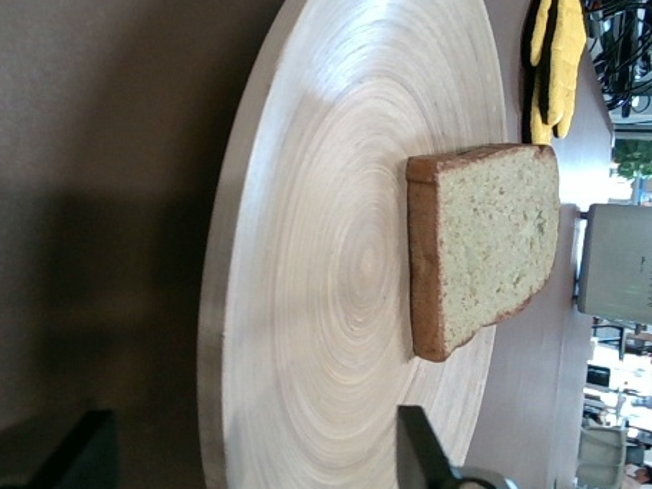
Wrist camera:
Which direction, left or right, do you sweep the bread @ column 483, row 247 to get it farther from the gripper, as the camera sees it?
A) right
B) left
A
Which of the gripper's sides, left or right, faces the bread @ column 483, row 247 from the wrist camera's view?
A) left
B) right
B
